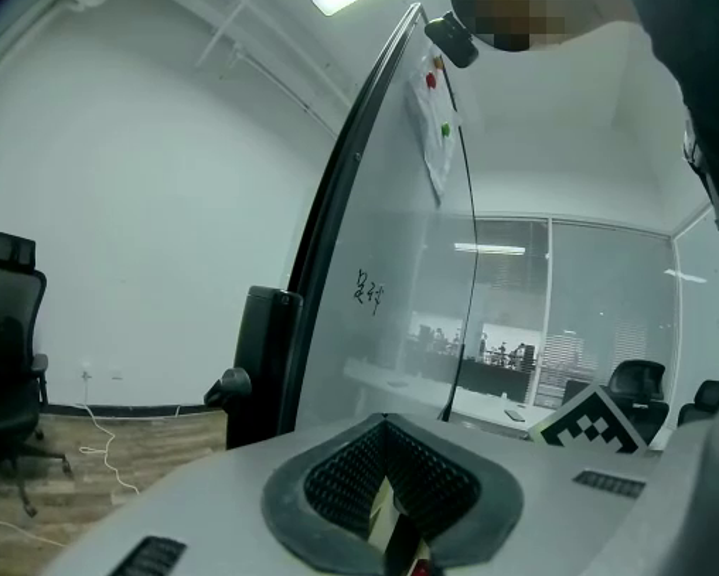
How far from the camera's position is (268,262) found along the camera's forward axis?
6.707 feet

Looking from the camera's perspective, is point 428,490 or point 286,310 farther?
point 286,310

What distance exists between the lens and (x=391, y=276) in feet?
0.73

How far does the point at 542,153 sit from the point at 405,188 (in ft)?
8.64

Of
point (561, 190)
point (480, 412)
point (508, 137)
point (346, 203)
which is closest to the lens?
point (346, 203)

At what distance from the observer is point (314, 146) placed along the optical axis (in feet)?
7.56

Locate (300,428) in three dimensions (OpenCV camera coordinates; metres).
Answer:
(-0.043, 0.095, 0.128)

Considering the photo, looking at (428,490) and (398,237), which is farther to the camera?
(398,237)

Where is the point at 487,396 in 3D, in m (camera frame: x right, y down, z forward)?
(1.004, 0.856, 1.368)

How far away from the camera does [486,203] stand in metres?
1.82

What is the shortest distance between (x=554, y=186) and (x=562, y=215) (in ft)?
1.16

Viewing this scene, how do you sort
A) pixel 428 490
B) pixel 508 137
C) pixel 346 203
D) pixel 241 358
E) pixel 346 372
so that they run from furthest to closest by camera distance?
1. pixel 508 137
2. pixel 346 372
3. pixel 346 203
4. pixel 241 358
5. pixel 428 490

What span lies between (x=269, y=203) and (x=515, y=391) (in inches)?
108.04

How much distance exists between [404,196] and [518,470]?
0.815ft

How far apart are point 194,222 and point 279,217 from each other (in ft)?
2.63

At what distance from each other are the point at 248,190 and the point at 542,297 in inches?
106.51

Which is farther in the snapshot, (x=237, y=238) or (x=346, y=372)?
(x=237, y=238)

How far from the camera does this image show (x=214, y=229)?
1.62 metres

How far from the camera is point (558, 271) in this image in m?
1.33

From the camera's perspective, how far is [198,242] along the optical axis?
153.6 centimetres

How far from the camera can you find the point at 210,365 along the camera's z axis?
1618 mm

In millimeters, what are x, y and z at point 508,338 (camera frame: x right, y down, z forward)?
(1200, 395, 1438)

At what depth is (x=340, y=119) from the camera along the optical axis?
91.58 inches
